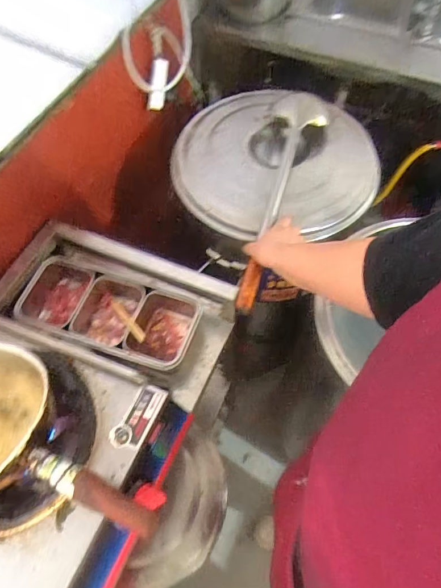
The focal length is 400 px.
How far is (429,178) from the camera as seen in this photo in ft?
4.280

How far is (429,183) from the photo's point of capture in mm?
1310

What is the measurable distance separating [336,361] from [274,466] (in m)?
0.774

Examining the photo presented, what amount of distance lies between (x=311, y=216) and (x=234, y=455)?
0.858 m

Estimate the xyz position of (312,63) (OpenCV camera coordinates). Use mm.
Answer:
(249, -602, 1142)

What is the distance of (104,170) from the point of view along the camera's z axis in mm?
1033

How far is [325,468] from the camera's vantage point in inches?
11.15

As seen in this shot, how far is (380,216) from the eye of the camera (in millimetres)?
1369

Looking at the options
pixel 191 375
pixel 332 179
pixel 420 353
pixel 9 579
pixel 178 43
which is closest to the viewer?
pixel 420 353

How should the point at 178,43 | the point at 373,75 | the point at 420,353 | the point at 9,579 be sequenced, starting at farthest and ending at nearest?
the point at 373,75
the point at 178,43
the point at 9,579
the point at 420,353

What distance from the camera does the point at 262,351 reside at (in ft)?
4.366

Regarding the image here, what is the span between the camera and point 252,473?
1262 mm

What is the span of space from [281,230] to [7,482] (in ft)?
1.855

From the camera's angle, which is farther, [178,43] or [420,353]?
[178,43]

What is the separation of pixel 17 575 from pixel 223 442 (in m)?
0.888

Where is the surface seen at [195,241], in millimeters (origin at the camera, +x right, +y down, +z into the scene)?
(-67, -138, 1161)

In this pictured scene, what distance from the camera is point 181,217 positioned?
1.133 metres

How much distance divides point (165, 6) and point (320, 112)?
0.405m

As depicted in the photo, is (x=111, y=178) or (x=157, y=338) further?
(x=111, y=178)

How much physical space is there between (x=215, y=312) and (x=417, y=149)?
0.895 m

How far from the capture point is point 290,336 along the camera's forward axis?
133.2cm

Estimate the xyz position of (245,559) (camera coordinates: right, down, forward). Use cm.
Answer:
(7.7, 82.2, 115.1)

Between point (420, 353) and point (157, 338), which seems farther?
point (157, 338)
